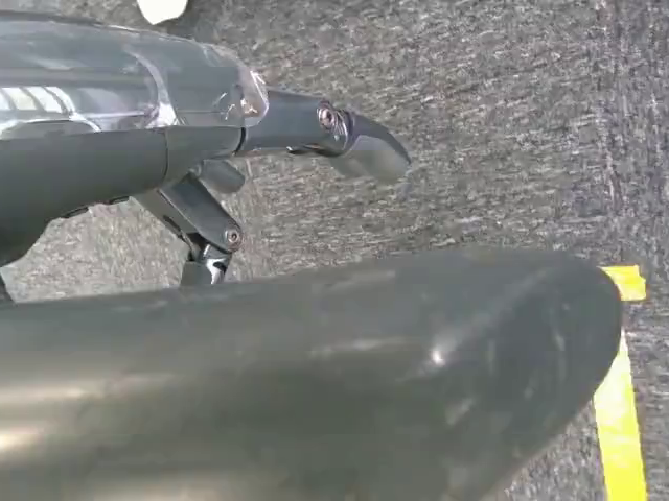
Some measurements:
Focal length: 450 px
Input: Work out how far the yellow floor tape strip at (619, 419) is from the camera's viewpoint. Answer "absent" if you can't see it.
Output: Around 400 mm
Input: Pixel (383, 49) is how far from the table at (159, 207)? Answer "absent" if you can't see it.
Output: absent
